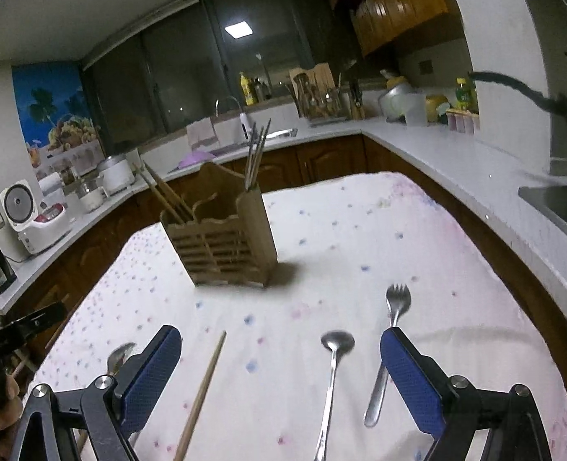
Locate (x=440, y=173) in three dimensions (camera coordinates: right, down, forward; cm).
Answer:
(32.9, -12.9, 46.6)

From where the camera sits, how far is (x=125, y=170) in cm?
163.8

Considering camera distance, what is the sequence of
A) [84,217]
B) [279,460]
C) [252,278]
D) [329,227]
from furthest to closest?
[84,217] → [329,227] → [252,278] → [279,460]

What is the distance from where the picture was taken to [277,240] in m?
0.483

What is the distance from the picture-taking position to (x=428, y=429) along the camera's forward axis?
2.05 inches

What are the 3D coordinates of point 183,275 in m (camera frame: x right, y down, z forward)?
(-0.188, 0.082, 0.456)

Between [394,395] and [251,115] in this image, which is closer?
[394,395]

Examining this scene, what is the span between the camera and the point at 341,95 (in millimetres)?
1510

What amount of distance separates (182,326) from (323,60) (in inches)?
77.23

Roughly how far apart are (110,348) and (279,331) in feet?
0.919

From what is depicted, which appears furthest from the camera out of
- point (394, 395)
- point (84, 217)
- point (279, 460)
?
point (84, 217)

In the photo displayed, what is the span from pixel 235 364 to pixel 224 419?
69 millimetres

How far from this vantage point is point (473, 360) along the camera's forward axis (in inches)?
6.92

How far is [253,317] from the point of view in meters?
0.319

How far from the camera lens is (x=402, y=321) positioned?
0.251m

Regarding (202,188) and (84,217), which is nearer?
(202,188)

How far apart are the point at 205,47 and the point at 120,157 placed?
110.5 centimetres

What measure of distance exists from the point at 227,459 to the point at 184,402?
0.087 meters

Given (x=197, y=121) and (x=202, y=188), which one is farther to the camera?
(x=197, y=121)

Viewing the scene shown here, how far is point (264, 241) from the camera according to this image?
37.2 cm

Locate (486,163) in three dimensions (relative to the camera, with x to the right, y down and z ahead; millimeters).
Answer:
(492, -177, 470)

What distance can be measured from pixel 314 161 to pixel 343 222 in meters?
0.912

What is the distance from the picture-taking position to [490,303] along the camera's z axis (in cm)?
22.4
